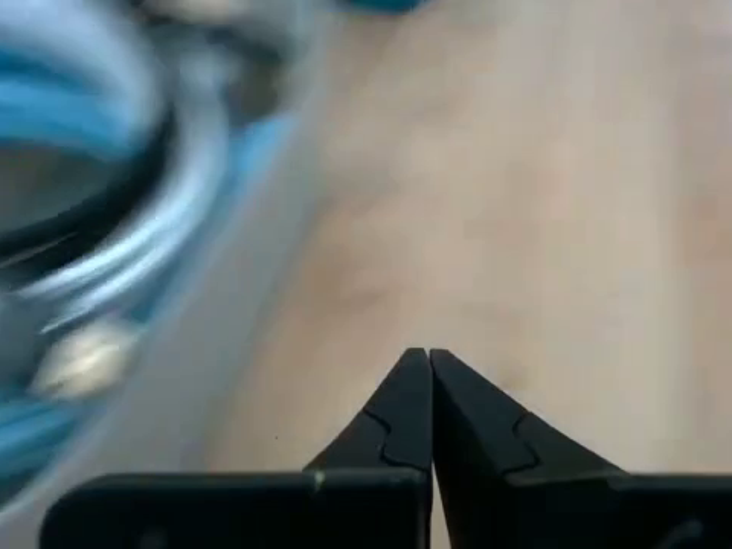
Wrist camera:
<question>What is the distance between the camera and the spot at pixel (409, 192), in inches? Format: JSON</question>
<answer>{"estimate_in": 7.8}</answer>
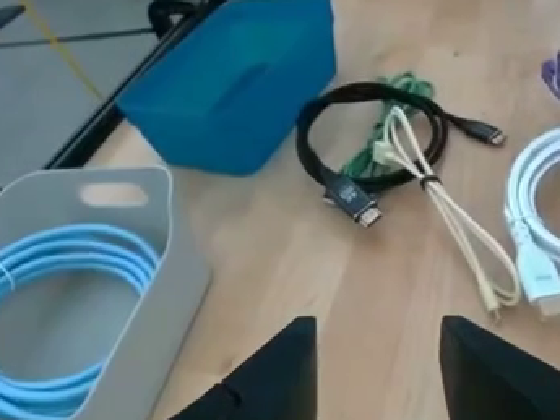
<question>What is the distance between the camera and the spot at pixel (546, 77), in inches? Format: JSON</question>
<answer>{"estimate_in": 14.0}</answer>
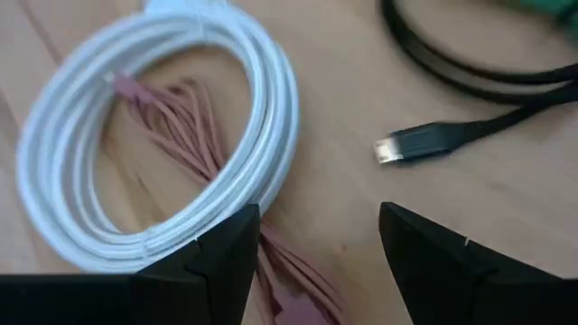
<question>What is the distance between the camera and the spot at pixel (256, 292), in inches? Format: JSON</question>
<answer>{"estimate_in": 4.9}</answer>
